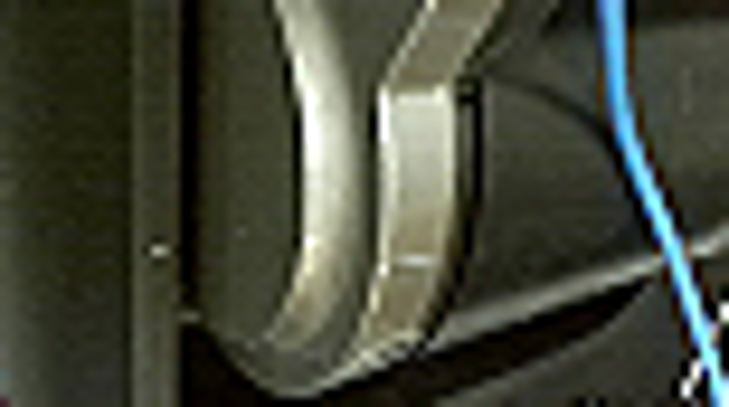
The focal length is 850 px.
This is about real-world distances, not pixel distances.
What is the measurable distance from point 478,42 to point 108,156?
89 mm

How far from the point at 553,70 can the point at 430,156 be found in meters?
0.03

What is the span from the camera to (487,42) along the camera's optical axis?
0.15 meters

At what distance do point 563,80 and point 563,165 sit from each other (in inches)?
0.69

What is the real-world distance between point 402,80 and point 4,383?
13.5 centimetres

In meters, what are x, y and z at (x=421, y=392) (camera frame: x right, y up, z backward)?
(0.019, -0.061, -0.276)

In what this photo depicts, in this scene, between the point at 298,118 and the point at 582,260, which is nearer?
the point at 298,118

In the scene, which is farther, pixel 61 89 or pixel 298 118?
pixel 61 89

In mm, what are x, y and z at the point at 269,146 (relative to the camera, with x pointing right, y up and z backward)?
(-18, 11, -166)

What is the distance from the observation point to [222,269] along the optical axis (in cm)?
19.2

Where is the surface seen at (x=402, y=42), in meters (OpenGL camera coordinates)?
(0.006, 0.027, -0.140)

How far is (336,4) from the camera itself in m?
0.15

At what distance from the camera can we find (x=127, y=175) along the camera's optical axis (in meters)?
0.19

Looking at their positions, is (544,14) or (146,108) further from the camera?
(146,108)

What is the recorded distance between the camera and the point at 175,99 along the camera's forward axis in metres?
0.18

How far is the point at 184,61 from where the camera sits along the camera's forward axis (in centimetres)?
19.0

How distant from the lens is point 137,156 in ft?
0.60

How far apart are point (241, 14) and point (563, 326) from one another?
193 mm

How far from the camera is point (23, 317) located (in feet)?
0.70

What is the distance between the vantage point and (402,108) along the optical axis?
5.82 inches

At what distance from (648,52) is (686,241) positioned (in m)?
0.06
